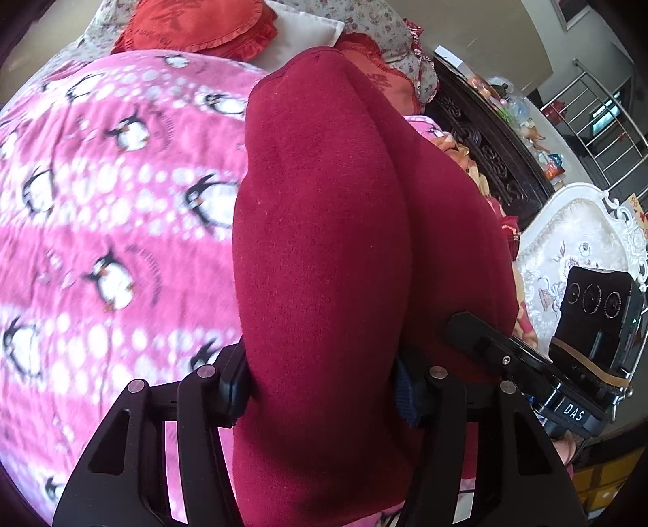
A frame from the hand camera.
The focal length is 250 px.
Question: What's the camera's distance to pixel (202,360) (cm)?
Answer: Around 16.7cm.

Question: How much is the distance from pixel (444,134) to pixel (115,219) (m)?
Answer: Best guess: 0.597m.

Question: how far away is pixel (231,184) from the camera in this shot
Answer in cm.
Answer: 20.2cm.

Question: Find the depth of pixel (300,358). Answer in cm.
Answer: 7.8cm or so.

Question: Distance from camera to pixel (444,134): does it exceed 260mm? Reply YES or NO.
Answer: YES

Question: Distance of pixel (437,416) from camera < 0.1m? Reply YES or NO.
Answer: YES

